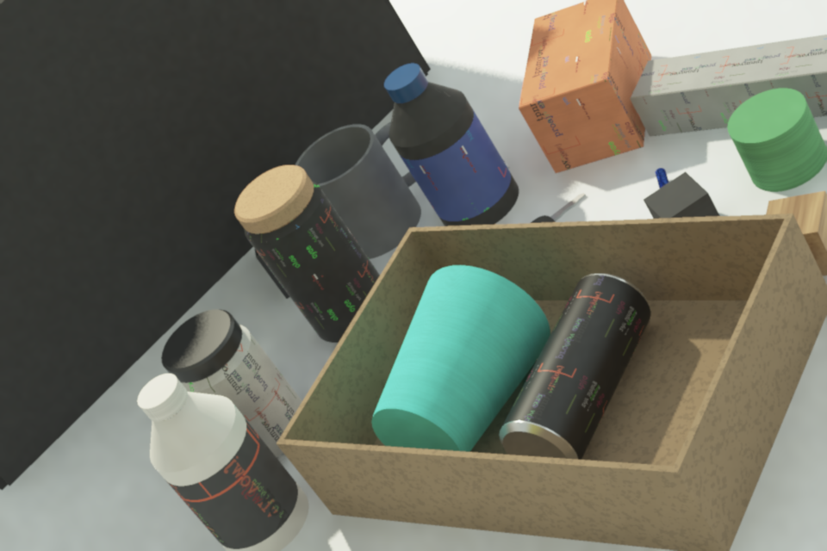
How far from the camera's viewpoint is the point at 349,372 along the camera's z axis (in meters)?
1.164

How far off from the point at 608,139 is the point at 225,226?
345mm

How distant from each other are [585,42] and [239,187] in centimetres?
32.5

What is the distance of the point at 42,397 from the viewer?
1.370 meters

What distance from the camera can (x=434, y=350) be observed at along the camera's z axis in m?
1.088

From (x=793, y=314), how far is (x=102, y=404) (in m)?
0.608

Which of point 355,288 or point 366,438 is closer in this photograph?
point 366,438

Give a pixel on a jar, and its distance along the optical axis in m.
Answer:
(232, 372), 1.177 m

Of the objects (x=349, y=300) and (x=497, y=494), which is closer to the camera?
(x=497, y=494)

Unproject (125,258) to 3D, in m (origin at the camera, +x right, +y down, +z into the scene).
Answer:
(-0.234, -0.014, 1.386)

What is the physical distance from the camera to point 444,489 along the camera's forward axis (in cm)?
105.7

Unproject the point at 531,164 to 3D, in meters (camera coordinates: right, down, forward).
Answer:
(0.093, -0.088, 1.344)

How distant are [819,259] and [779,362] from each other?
0.328 feet

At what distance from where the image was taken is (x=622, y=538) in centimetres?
100.4

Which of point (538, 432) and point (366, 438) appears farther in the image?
point (366, 438)

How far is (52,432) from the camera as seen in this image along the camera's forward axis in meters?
1.383

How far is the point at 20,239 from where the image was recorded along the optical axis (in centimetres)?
132.7

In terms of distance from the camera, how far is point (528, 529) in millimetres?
1046
